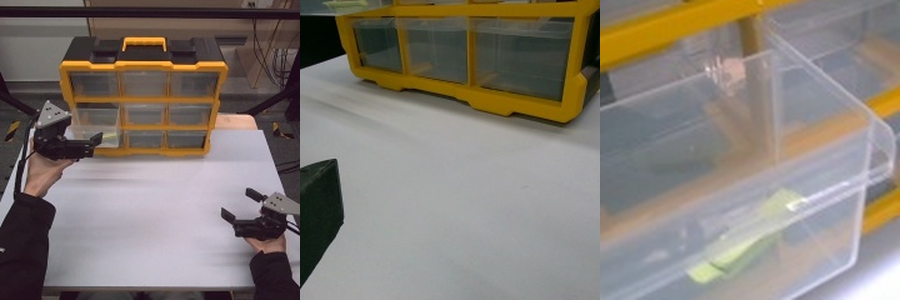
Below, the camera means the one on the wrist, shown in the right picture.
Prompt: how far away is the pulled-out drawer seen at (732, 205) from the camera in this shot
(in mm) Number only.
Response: 149

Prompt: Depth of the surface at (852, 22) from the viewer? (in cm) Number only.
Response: 26.5

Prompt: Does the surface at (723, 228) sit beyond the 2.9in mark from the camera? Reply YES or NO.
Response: YES

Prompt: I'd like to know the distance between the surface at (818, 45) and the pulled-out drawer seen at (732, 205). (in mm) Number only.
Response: 139

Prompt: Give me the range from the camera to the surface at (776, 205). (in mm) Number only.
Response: 156

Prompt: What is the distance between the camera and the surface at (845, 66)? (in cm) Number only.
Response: 28.2

